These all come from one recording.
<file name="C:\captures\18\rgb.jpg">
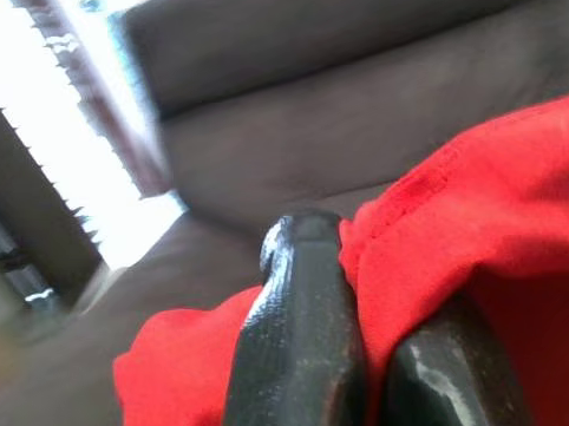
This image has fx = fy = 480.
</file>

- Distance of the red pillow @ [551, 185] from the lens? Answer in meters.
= 0.058
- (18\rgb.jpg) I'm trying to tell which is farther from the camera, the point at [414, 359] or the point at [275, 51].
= point at [275, 51]
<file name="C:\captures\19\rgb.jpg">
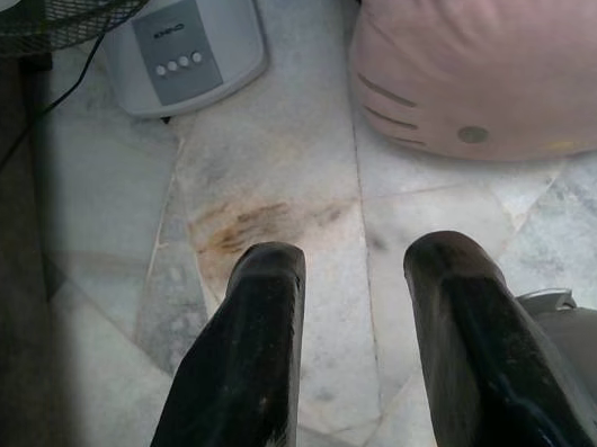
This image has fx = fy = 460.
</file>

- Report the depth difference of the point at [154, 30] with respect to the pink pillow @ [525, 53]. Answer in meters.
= 0.271
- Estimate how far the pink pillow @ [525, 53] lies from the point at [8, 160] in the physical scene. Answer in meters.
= 0.610
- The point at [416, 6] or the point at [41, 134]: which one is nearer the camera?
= point at [416, 6]
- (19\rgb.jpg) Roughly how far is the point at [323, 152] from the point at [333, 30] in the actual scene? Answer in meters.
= 0.172
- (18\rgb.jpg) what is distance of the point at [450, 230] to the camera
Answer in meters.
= 0.059
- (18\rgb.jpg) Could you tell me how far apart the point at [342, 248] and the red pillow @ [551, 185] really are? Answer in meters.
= 0.029
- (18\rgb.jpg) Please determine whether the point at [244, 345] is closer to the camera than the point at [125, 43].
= yes
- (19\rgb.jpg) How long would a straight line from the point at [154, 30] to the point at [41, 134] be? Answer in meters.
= 0.257
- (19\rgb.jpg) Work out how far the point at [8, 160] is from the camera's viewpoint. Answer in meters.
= 0.610
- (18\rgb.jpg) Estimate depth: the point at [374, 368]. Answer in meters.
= 0.058
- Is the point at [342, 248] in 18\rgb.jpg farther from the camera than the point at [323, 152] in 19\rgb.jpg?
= no
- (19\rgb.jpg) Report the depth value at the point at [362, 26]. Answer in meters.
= 0.422
